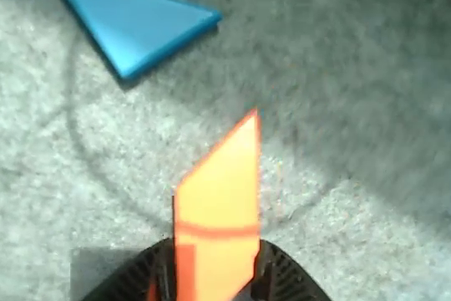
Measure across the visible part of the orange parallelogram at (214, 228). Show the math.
Real size ≈ 2.5 cm
Edges: (174, 228), (259, 229)
Size in the image = sqrt((259 - 174)^2 + (229 - 228)^2) = 85 px
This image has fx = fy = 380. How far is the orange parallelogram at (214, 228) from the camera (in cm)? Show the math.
Distance from the camera = focal length * real size / size in the image = 380 * 2.5 / 85 = 11.2 cm
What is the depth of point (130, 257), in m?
0.120
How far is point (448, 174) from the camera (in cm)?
13.3
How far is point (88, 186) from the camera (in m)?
0.116
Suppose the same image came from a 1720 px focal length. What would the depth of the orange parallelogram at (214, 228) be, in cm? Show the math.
Distance from the camera = focal length * real size / size in the image = 1720 * 2.5 / 85 = 50.6 cm
